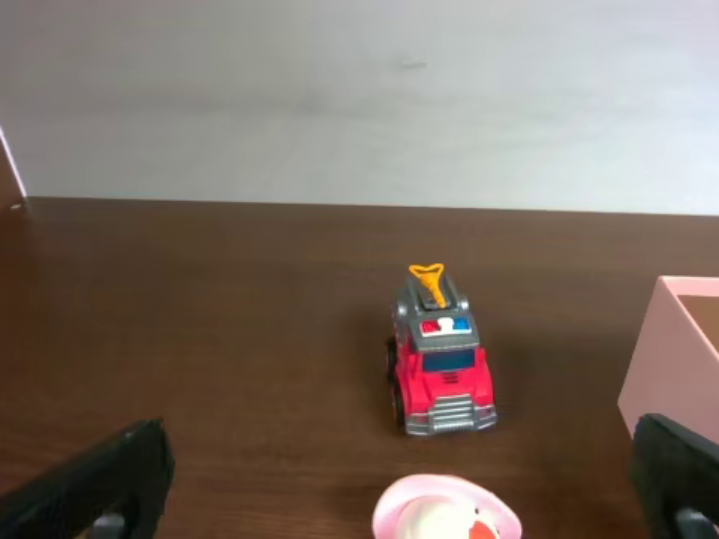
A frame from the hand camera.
Report the depth value at pixel 438,177. Answer in a sentence.
=> Seen from the camera, pixel 438,177 lies at a depth of 598 millimetres.
dist pixel 575,352 to pixel 9,303? Tell me briefly.
=> Straight-line distance, pixel 575,352 to pixel 9,303: 492 millimetres.
What is the distance between the camera and pixel 9,303? Answer in a sentence.
=> The z-distance from the camera to pixel 9,303 is 464 millimetres.
